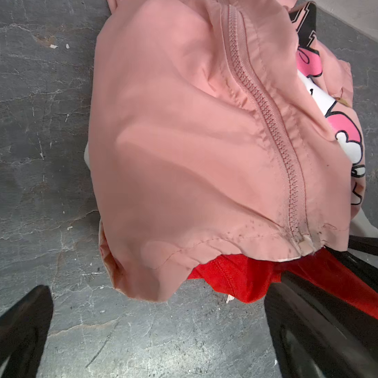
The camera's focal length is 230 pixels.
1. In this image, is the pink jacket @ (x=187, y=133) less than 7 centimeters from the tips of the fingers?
No.
